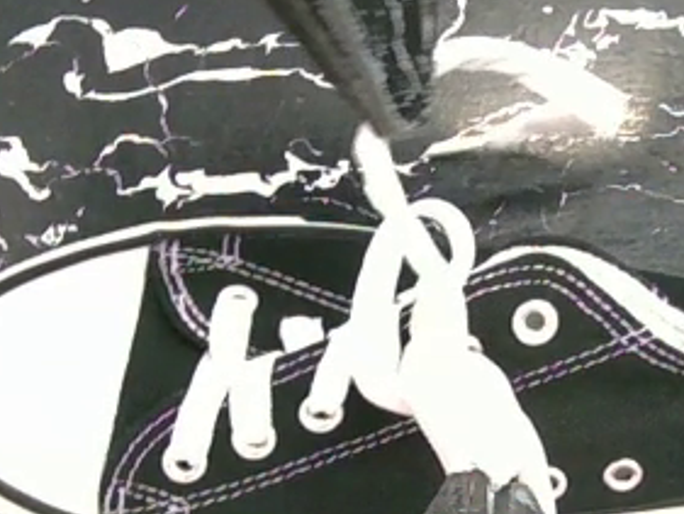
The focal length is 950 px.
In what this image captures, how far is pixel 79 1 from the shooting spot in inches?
12.49

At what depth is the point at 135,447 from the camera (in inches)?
8.56

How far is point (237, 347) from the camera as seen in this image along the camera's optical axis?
22.4 cm

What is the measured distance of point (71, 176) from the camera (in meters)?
0.297

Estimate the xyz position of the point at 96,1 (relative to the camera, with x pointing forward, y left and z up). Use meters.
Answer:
(0.316, 0.072, 0.076)

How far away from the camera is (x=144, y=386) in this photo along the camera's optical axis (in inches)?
8.89

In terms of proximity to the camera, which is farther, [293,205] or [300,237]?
[293,205]

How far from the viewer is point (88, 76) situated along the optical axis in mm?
308

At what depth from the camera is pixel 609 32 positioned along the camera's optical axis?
28.9 cm

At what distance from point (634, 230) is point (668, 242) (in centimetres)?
1.0

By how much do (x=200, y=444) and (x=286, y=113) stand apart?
117mm

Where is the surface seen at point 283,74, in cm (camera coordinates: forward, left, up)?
(29.9, 1.6, 5.3)

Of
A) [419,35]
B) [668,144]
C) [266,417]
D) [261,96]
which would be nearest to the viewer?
[419,35]

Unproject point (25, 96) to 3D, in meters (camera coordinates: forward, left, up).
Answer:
(0.308, 0.091, 0.046)

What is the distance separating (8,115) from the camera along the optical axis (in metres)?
0.306

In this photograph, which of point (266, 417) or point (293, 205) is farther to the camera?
point (293, 205)

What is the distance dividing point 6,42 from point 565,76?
16.8 cm

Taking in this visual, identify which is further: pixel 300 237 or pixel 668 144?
pixel 668 144

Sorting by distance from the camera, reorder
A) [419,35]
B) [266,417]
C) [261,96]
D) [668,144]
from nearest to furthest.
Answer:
[419,35]
[266,417]
[668,144]
[261,96]

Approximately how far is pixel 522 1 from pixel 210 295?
5.40 inches

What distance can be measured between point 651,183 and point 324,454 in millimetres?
127

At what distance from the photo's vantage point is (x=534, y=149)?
279 mm

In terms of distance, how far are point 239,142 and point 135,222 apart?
0.038m
